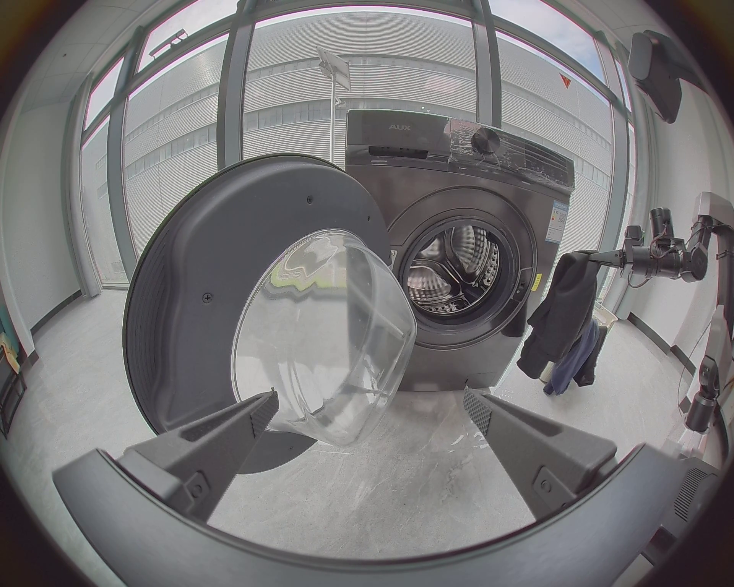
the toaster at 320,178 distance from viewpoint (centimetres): not in frame
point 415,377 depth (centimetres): 64.5
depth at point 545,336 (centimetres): 36.8
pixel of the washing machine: 459,245
